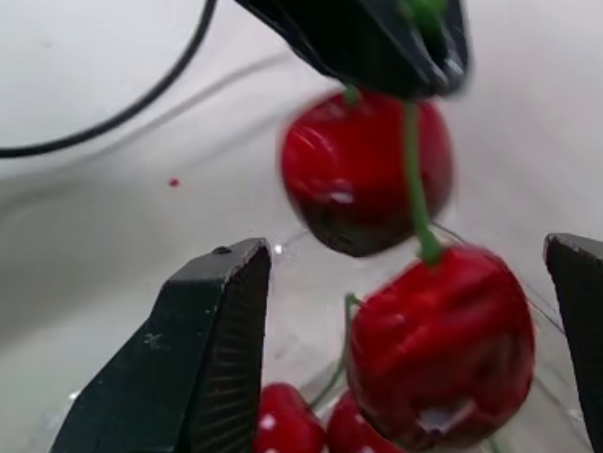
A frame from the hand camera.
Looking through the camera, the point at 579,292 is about 97 millimeters away.
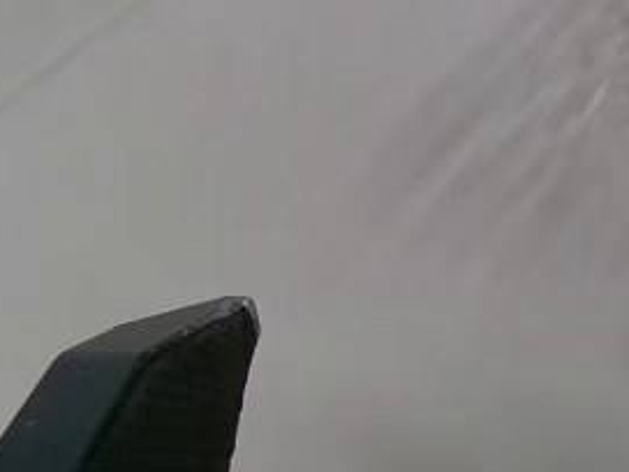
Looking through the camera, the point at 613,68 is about 323 millimeters away.
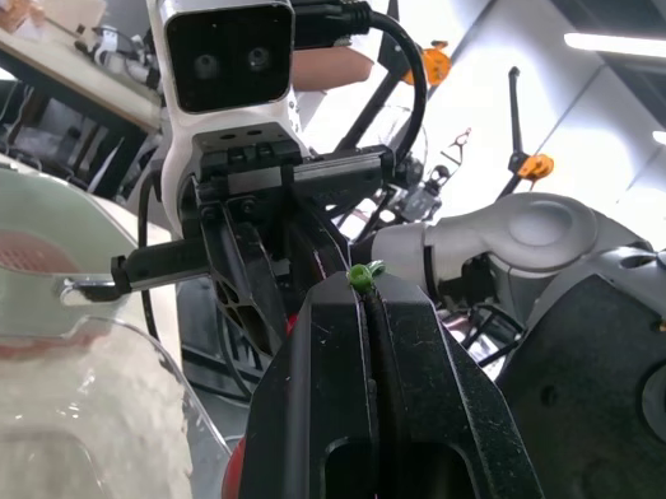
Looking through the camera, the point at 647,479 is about 221 millimeters away.
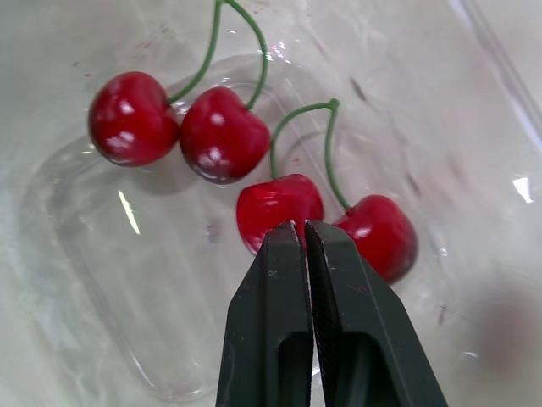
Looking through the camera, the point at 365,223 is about 110 millimeters away.
